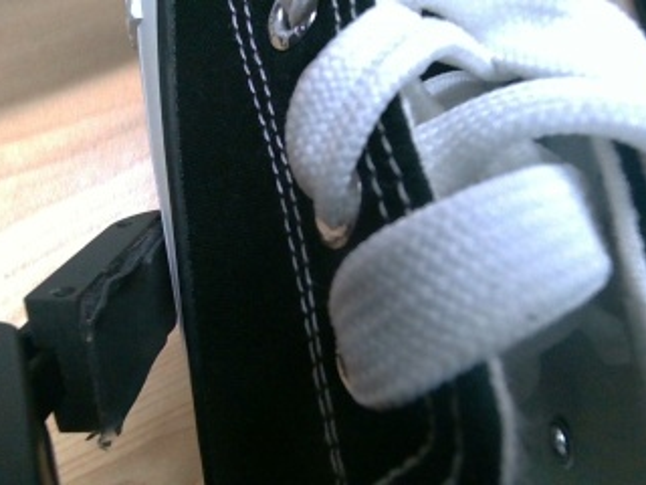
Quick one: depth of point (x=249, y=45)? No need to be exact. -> 7 cm
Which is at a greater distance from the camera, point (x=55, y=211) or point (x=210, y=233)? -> Point (x=55, y=211)
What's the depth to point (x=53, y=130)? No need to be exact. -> 16 cm
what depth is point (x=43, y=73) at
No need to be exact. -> 16 cm
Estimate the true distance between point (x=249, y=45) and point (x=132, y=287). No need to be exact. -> 5 cm
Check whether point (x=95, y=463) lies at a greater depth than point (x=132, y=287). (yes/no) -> Yes
